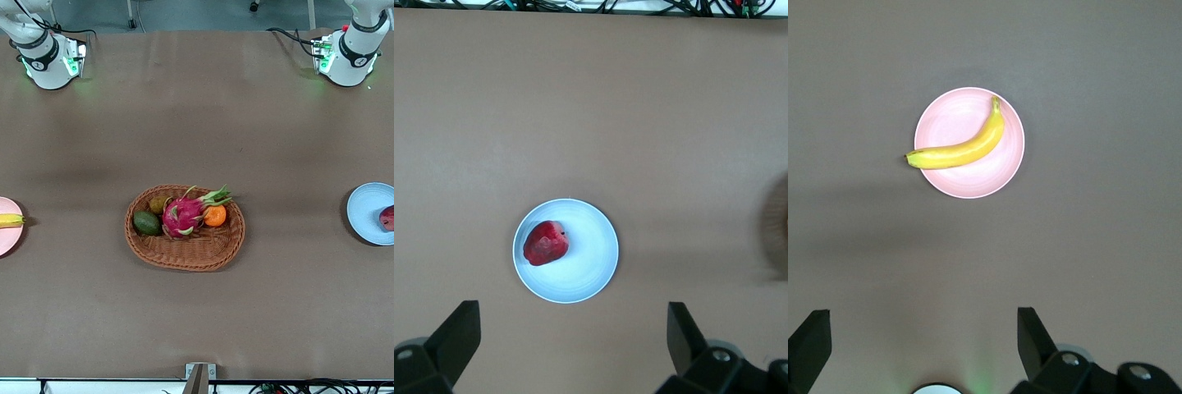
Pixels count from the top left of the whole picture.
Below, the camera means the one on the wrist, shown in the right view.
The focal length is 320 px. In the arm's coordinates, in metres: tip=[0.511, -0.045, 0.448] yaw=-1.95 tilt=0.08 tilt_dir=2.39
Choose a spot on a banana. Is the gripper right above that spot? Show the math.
Banana: at (960, 149)
Where the gripper would land: (943, 185)
Offset right in the image ≈ 0.030 m
Offset up in the image ≈ 0.068 m
Image right, in the arm's axes = (cos(yaw), sin(yaw)) = (cos(-1.95), sin(-1.95)) = (-0.370, -0.929)
Image up, in the arm's axes = (-sin(yaw), cos(yaw)) = (0.929, -0.370)
Move = offset right × image right + offset up × image up = 0.030 × (-0.370, -0.929) + 0.068 × (0.929, -0.370) = (0.052, -0.053) m
New position = tip + move = (0.511, -0.045) + (0.052, -0.053) = (0.563, -0.098) m
Distance to move = √(0.052² + (-0.053)²) = 0.074 m
Lined up (within 0.02 m)? 0.074 ≥ 0.02, so no
